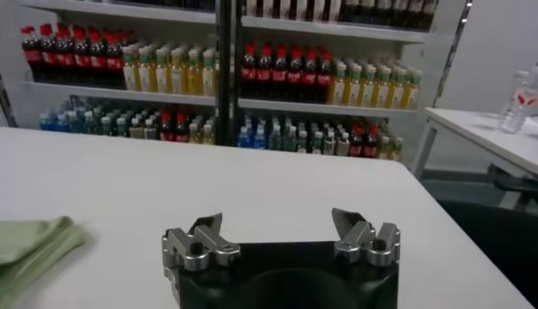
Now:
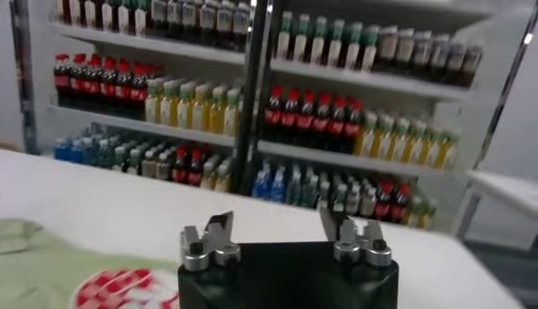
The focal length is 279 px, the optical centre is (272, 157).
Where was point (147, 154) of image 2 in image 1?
[133, 121]
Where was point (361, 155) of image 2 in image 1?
[333, 103]
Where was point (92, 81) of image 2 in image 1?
[64, 53]
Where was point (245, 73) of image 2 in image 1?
[218, 31]
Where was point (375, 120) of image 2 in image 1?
[344, 68]
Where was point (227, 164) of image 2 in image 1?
[211, 124]
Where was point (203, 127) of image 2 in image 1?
[183, 90]
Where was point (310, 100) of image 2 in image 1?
[283, 54]
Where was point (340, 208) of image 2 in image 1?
[319, 153]
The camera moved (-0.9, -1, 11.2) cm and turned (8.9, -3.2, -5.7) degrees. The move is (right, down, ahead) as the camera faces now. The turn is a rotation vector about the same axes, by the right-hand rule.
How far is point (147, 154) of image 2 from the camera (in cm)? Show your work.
Same point in image 1: (133, 121)
Lens distortion: small
With the camera's turn undone = (133, 121) rotated by (-8.9, 3.2, 5.7) degrees = (155, 152)
Disparity in x = 155 − 147 = 8 px, too small to triangulate
Estimated depth ≈ 131.8 cm
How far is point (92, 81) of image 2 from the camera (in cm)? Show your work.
Same point in image 1: (64, 53)
Lens distortion: small
With the camera's turn undone = (64, 53) rotated by (-8.9, 3.2, 5.7) degrees = (105, 85)
Disparity in x = 105 − 92 = 13 px
Pixels from centre = 105 − 272 = -167 px
Depth = (focal length × move right − pixels from centre × move ahead) ÷ disparity = (279 × (-0.9) − (-167) × 11.2) ÷ 13 = (-251.1 − (-1870.4)) ÷ 13 = 1619.3 ÷ 13 = 124.6 cm
